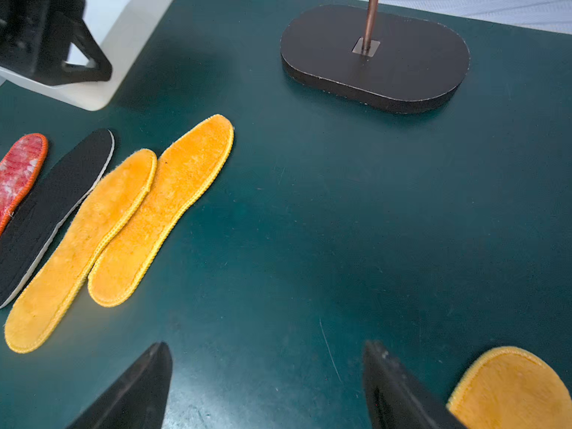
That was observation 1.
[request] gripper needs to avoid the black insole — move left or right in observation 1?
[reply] right
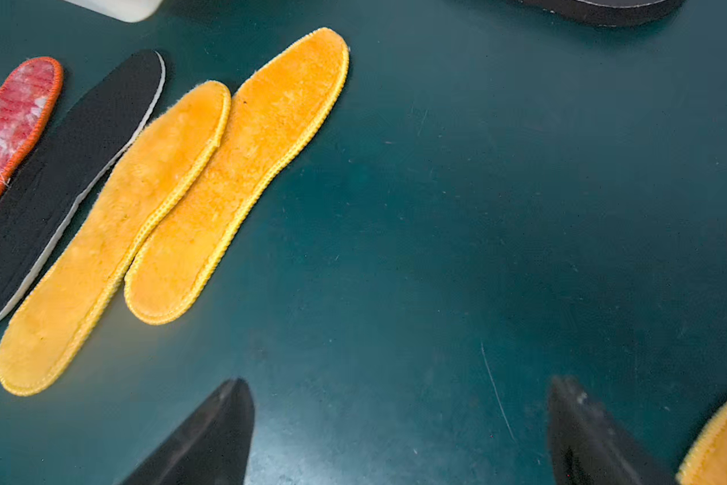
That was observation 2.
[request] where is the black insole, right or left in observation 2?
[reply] left
